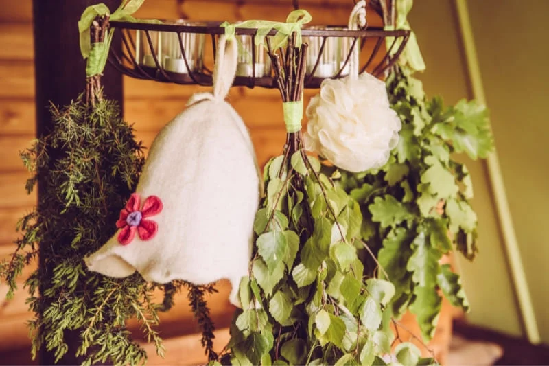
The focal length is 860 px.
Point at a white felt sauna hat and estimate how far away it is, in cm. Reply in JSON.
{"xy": [192, 196], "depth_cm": 107.7}
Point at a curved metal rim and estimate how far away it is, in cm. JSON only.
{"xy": [252, 31], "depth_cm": 112.5}
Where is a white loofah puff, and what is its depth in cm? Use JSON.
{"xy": [352, 123], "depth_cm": 118.3}
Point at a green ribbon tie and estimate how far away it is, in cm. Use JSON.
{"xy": [276, 25], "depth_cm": 112.7}
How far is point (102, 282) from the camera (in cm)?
117.0
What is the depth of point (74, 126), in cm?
115.8
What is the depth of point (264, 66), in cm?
127.9
